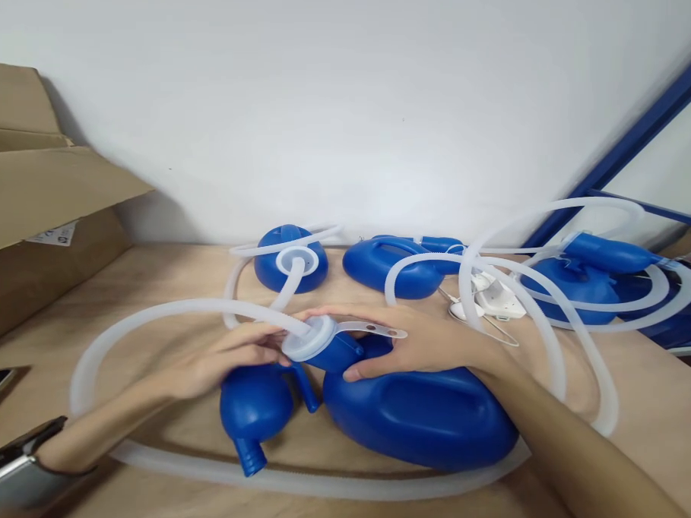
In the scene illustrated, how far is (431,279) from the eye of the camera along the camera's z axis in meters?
0.429

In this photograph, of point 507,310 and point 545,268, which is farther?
point 545,268

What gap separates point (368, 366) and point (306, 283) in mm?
262

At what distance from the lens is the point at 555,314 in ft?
1.373

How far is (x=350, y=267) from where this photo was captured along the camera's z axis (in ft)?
1.637

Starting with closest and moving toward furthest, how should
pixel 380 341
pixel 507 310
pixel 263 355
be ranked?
pixel 263 355
pixel 380 341
pixel 507 310

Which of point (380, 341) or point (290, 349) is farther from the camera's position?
point (380, 341)

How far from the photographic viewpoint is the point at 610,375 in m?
0.349

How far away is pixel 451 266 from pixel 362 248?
0.574 feet

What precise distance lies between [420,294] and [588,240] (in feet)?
1.082

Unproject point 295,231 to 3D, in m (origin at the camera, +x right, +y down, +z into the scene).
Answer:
(-0.092, -0.068, 0.443)

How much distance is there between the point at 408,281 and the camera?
0.426m

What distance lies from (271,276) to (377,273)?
197 mm

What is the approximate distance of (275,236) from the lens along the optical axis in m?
0.486

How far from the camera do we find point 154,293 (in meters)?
0.428

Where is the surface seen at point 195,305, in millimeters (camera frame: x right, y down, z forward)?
(-147, 60, 238)

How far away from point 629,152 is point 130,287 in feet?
3.475

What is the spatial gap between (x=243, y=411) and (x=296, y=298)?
0.231 metres

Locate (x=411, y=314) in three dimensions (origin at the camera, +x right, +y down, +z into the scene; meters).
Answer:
(0.066, 0.072, 0.233)

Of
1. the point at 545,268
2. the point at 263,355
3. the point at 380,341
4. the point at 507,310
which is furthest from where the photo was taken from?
the point at 545,268

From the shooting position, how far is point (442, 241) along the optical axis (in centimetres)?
58.9

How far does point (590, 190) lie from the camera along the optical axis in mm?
543

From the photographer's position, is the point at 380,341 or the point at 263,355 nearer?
the point at 263,355
